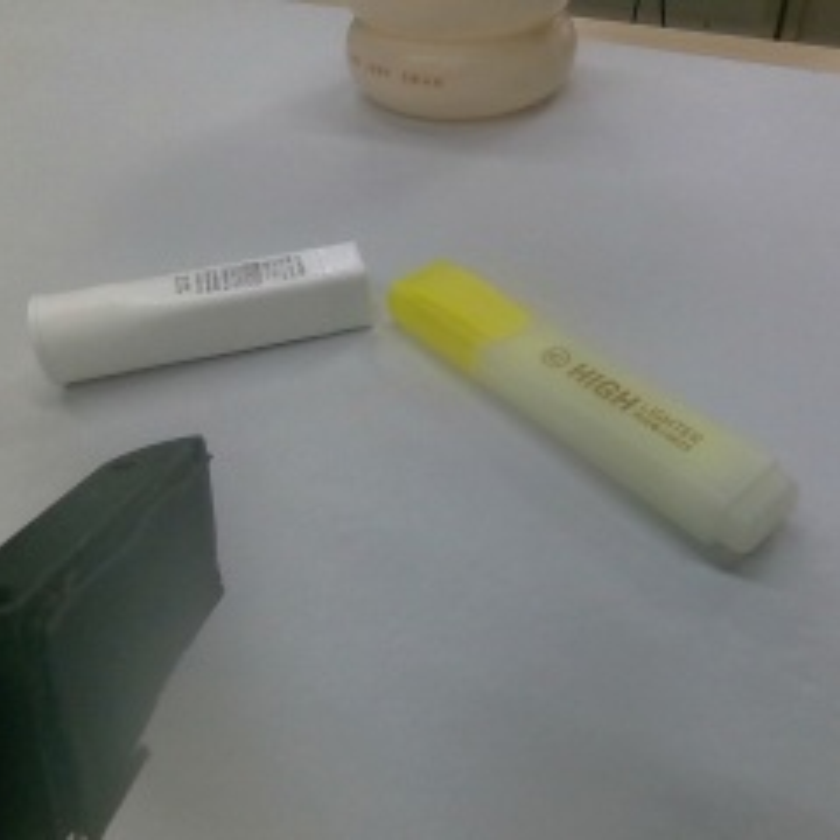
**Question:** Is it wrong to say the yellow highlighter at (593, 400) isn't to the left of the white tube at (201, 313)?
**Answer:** no

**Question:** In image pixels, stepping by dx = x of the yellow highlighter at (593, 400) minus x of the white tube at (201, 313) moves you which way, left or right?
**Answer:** right

